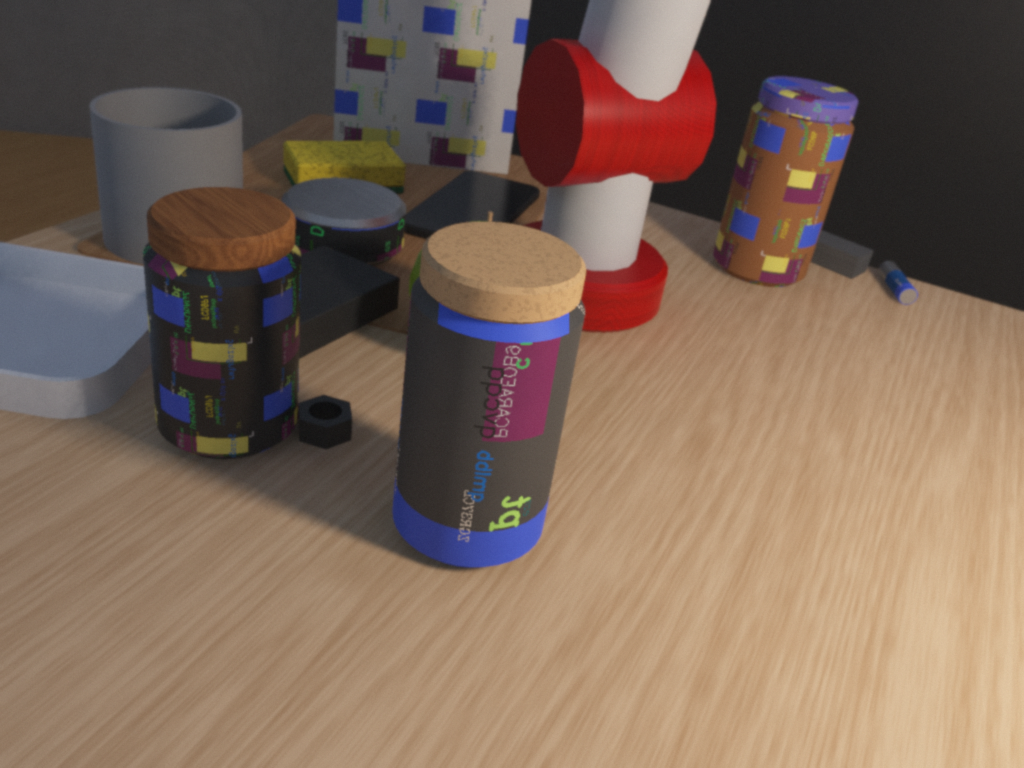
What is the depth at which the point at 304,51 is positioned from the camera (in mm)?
3091

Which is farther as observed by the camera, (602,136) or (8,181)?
(8,181)

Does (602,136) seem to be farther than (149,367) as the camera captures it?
Yes

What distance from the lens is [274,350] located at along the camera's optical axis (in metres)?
0.42

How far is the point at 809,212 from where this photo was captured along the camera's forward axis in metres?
0.67

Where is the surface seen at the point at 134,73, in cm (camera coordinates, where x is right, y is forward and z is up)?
(-123.8, 306.9, 101.8)

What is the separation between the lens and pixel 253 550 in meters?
0.40

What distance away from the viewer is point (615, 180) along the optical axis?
0.57 meters

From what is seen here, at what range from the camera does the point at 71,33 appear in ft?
9.79

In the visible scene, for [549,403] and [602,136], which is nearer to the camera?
[549,403]

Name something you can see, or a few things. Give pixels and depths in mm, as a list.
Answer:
- battery (897,283): 716 mm
- mug (159,155): 560 mm

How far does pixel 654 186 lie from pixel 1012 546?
769mm

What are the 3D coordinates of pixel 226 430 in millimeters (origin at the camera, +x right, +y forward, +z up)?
(-131, 430, -21)

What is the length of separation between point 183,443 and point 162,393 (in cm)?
2.5

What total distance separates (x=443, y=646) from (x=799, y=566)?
176 mm

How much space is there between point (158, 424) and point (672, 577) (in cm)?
25.1

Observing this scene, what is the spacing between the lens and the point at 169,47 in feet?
9.97

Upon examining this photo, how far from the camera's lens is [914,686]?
0.38 m
